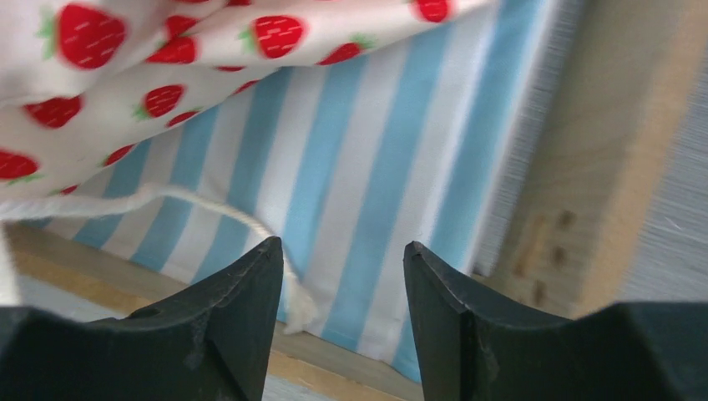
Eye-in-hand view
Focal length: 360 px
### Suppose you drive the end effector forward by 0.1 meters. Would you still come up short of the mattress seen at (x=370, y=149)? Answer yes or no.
No.

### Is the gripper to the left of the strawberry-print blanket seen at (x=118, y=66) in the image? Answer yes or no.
No.

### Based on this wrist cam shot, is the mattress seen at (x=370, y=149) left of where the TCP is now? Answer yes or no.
No.

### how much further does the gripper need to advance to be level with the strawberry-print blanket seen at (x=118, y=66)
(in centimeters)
0.8 centimeters.

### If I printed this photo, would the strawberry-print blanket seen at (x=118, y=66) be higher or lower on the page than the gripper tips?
Higher.

